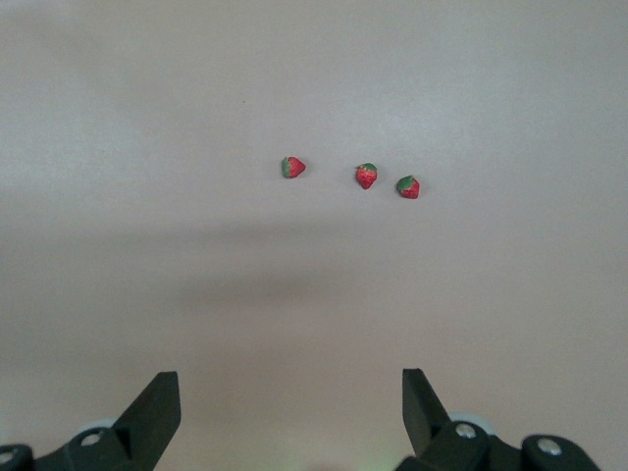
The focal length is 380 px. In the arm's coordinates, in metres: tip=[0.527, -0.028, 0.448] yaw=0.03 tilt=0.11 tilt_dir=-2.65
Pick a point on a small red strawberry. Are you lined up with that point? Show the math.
Small red strawberry: pixel (367, 171)
Where the gripper would land: (334, 227)
Offset right in the image ~ 0.051 m
Offset up in the image ~ 0.089 m
Image right, in the arm's axes = (cos(yaw), sin(yaw)) = (cos(0.03), sin(0.03)) = (1.000, 0.030)
Image up, in the arm's axes = (-sin(yaw), cos(yaw)) = (-0.030, 1.000)
Move = offset right * image right + offset up * image up = 0.051 * (1.000, 0.030) + 0.089 * (-0.030, 1.000) = (0.048, 0.091) m
Target = tip + move = (0.527, -0.028) + (0.048, 0.091) = (0.575, 0.063) m
Distance to move = sqrt(0.048**2 + 0.091**2) = 0.103 m
Lined up (within 0.02 m)? 0.103 >= 0.02, so no
